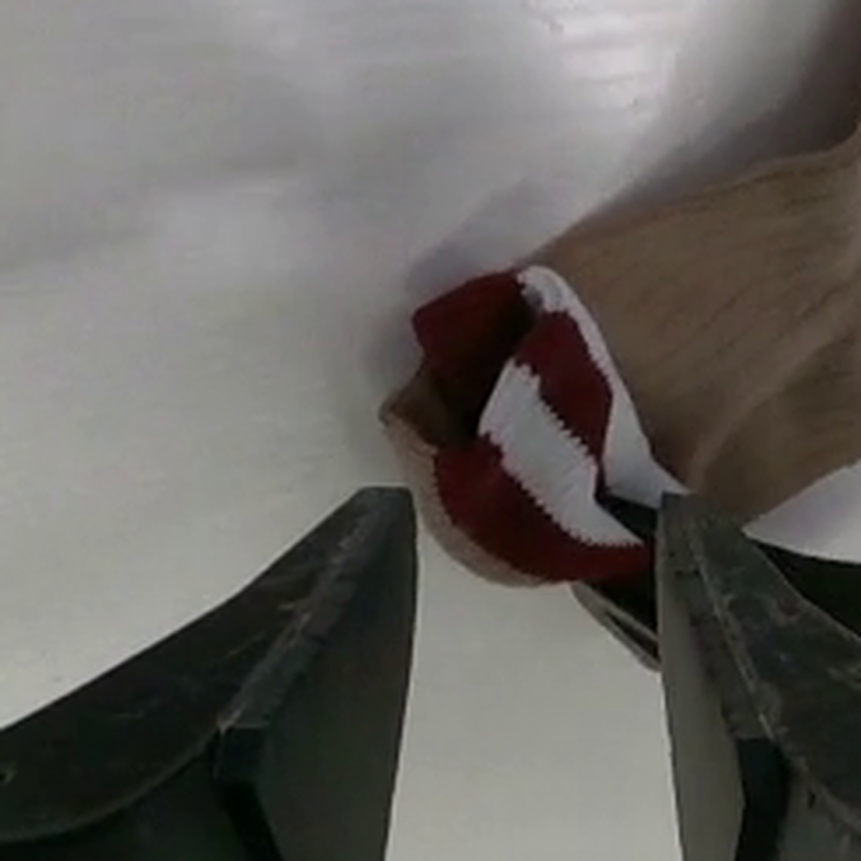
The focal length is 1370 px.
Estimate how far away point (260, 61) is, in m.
0.174
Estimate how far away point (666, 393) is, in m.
0.231
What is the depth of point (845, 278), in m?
0.238
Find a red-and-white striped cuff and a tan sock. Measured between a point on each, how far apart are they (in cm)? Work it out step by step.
Red-and-white striped cuff: at (519, 362), depth: about 19.6 cm
Tan sock: at (799, 313), depth: about 23.6 cm
Difference across the image: about 4.7 cm
Depth difference = 23.6 - 19.6 = 4.0 cm
Total distance = sqrt(difference across the image^2 + depth difference^2) = sqrt(4.7^2 + 4.0^2) = 6.2 cm
